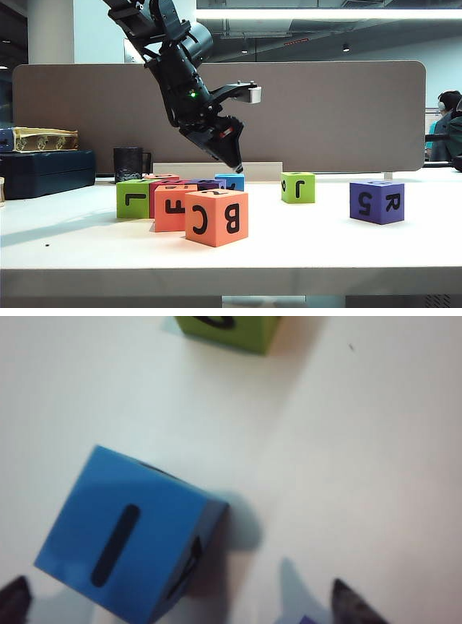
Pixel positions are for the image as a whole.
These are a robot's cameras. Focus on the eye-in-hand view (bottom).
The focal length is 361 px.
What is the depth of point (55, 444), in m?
0.199
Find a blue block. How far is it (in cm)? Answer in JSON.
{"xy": [131, 536], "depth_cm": 13.0}
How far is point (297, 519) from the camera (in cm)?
16.8
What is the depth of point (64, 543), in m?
0.134
